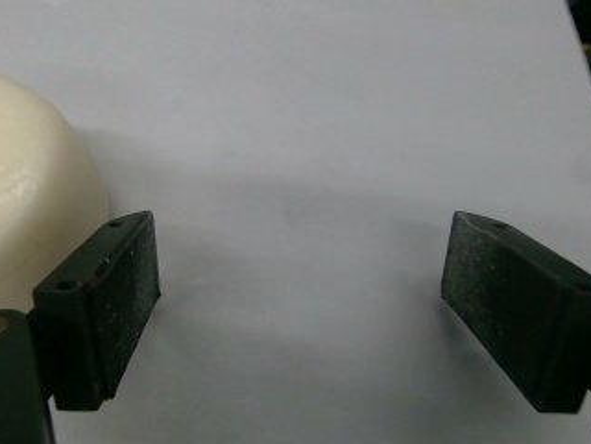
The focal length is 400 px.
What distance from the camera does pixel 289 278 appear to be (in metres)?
0.111

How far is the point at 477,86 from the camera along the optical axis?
5.89 inches

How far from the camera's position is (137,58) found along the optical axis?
0.478ft

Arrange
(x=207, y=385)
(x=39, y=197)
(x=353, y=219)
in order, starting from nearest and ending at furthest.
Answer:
(x=39, y=197) → (x=207, y=385) → (x=353, y=219)

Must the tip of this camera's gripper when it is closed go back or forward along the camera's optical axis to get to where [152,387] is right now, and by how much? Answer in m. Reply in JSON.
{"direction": "back", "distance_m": 0.017}

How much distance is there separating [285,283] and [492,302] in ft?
0.167

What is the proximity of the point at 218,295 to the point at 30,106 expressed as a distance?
6.4cm

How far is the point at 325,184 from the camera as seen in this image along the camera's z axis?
0.414 feet

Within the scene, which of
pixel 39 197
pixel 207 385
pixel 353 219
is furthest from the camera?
pixel 353 219

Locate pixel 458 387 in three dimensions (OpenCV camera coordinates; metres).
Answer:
(0.040, 0.041, 0.103)

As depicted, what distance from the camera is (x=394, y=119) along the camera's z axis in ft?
0.458

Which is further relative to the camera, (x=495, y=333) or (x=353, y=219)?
(x=353, y=219)

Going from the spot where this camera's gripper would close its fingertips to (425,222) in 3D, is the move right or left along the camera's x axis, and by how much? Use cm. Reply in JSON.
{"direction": "right", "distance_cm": 3.8}

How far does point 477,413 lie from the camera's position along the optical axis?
10.0 centimetres

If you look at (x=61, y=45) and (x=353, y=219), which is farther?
(x=61, y=45)

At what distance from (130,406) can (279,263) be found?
5.2 cm

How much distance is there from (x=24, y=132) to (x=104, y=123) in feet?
0.171

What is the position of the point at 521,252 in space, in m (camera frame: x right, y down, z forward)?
(0.040, 0.005, 0.075)

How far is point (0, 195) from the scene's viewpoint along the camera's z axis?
0.075 meters

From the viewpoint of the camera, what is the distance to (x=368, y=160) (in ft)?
0.431

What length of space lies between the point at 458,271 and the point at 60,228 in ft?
0.285

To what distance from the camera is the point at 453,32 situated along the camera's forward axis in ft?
0.531

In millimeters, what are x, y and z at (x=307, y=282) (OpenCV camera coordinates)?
(3, 17, 112)

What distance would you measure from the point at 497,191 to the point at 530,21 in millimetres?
87

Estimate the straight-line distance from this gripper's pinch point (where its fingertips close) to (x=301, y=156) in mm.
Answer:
33

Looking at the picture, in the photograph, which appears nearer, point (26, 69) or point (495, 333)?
point (495, 333)

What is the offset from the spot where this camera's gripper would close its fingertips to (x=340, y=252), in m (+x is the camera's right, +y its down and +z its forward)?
(0.012, 0.002, 0.004)
